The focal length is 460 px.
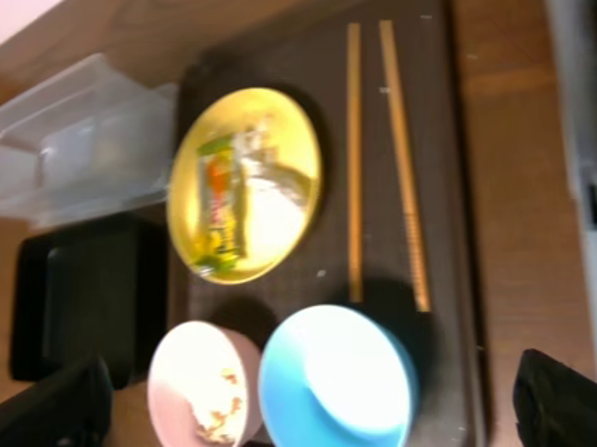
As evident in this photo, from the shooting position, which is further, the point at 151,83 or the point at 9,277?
the point at 9,277

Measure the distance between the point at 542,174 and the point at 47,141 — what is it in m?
0.649

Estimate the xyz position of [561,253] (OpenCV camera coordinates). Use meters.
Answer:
(0.165, 0.019, 0.285)

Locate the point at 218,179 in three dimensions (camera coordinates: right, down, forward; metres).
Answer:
(-0.080, -0.044, 0.459)

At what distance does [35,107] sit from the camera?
571 millimetres

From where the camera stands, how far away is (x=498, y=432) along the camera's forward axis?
0.291 m

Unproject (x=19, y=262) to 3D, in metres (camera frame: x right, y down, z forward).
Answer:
(-0.378, 0.053, 0.620)

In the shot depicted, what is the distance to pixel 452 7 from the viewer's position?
350 mm

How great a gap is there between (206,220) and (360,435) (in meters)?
0.239

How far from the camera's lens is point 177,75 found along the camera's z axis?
539 mm

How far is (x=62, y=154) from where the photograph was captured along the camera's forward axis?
65.7cm

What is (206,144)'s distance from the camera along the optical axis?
474mm

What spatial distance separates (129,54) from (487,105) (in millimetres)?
478

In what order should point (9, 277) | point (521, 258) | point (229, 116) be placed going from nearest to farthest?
point (521, 258) < point (229, 116) < point (9, 277)

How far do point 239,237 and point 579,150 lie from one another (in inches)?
11.73

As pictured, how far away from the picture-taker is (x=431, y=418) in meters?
0.314

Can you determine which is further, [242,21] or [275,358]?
[242,21]

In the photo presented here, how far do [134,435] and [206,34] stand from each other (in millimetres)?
449

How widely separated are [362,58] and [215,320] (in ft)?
0.908

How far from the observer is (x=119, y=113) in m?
0.468

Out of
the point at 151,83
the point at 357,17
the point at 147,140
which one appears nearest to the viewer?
the point at 357,17

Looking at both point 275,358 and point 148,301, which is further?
point 148,301

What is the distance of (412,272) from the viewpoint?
33.6cm
